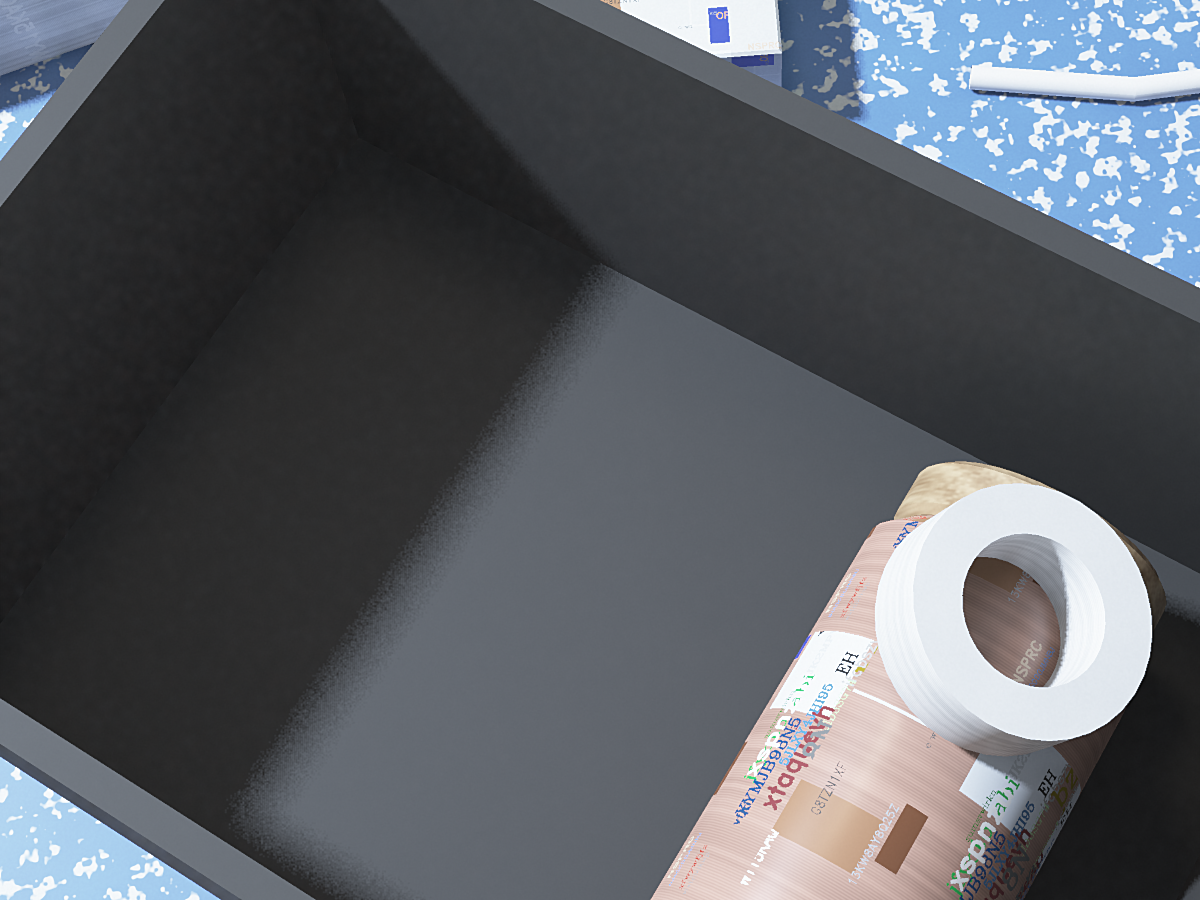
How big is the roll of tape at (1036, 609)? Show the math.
True size ≈ 5.7 cm
Edges: (892, 682), (1134, 561)
Size in pixels = √((1134 - 892)² + (682 - 561)²) = 271 px
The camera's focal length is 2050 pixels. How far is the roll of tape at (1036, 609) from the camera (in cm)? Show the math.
Depth = focal length × true size / size in pixels = 2050 × 5.7 / 271 = 43.1 cm
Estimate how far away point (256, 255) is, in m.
0.555
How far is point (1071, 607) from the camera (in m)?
0.432
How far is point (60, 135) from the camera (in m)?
0.446
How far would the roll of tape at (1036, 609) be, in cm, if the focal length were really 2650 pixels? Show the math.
Depth = focal length × true size / size in pixels = 2650 × 5.7 / 271 = 55.7 cm
